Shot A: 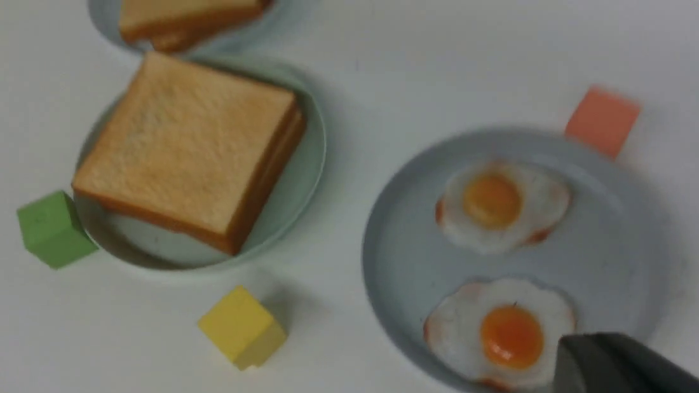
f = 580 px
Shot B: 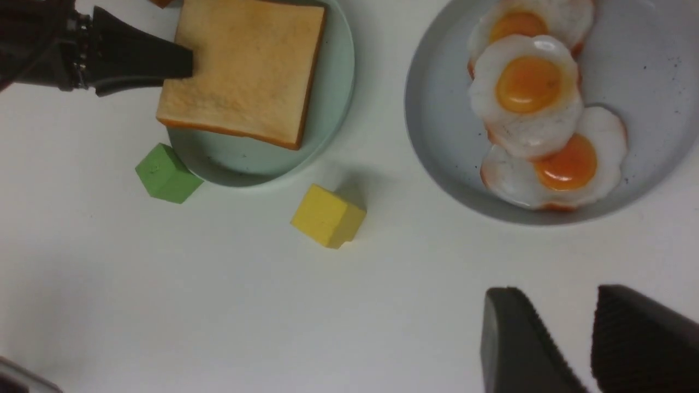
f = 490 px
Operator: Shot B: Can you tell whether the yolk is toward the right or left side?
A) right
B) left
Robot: A) right
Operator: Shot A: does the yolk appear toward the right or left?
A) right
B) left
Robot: A) right
